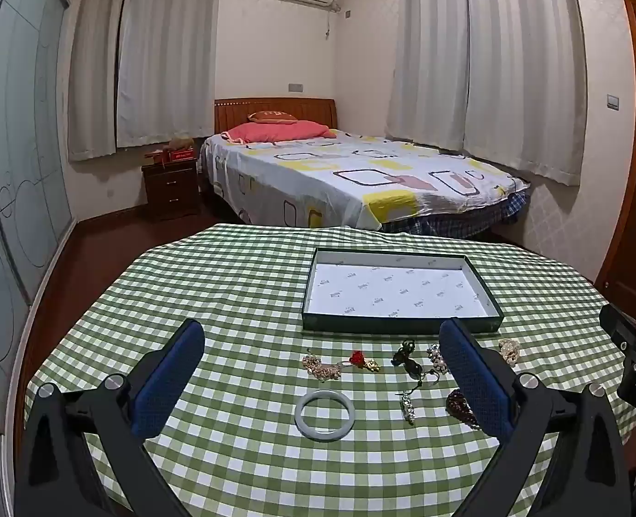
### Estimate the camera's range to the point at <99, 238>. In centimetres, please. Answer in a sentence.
The depth of the point at <99, 238> is 176.9 cm.

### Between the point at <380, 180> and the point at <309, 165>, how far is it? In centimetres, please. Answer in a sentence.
The segment joining the point at <309, 165> and the point at <380, 180> has a length of 33.6 cm.

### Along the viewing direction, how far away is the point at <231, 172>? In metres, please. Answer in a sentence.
The estimated depth of the point at <231, 172> from the camera is 1.672 m.

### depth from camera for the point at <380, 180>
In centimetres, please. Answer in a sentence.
From the lens, the point at <380, 180> is about 98.4 cm away.

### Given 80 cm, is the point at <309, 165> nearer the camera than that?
No

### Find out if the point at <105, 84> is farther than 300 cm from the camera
No

